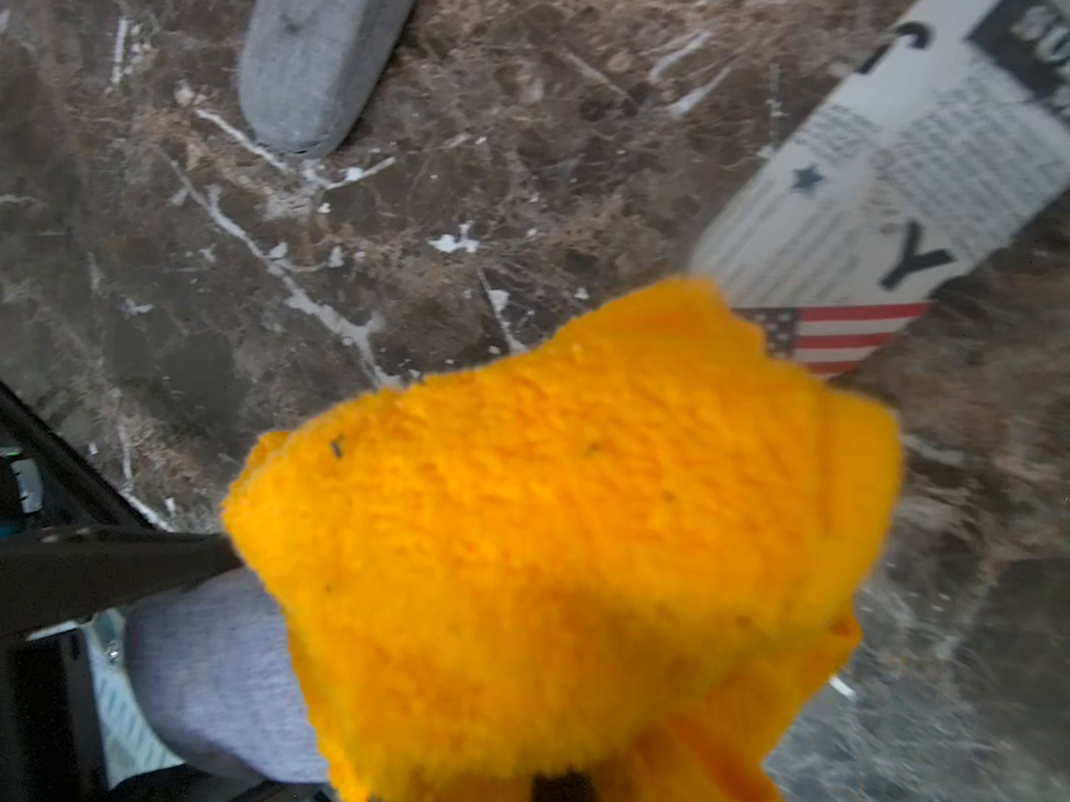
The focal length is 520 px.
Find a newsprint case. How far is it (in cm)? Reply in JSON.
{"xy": [903, 165], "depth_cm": 13.9}
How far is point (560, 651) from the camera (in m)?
0.066
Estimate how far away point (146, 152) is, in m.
0.320
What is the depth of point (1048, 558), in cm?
15.5
